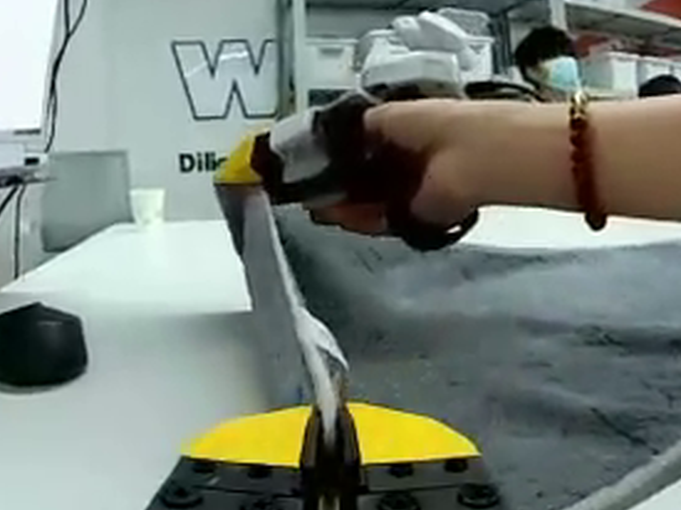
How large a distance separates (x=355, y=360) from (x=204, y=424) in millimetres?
98

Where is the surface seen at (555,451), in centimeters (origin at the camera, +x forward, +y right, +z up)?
(17.2, 7.8, -7.4)

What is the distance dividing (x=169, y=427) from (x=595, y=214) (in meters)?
0.212

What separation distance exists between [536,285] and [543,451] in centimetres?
25.7

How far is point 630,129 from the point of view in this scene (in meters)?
0.200

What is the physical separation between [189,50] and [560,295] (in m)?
2.713

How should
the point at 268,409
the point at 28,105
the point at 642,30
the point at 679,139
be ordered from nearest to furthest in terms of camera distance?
the point at 679,139
the point at 268,409
the point at 28,105
the point at 642,30

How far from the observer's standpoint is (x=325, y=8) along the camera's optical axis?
272.9 centimetres

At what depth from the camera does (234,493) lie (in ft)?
0.266

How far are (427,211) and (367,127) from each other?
0.065 m

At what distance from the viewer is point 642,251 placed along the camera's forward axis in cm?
50.0

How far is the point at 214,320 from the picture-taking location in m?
0.378

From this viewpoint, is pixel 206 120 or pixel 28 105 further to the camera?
pixel 206 120

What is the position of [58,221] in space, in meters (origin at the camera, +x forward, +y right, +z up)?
(2.201, -1.312, 0.120)

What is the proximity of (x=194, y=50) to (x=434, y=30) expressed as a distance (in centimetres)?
265.9

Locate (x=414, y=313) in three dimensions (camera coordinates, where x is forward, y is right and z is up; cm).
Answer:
(36.7, 5.2, -4.1)

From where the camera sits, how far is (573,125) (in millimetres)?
215

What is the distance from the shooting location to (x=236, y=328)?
1.184 feet

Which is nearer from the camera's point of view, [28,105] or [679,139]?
[679,139]

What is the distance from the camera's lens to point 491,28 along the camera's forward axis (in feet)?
10.079

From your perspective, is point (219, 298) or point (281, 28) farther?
point (281, 28)

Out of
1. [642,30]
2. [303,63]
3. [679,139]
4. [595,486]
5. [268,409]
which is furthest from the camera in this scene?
[642,30]

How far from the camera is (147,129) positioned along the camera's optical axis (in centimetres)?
262.7
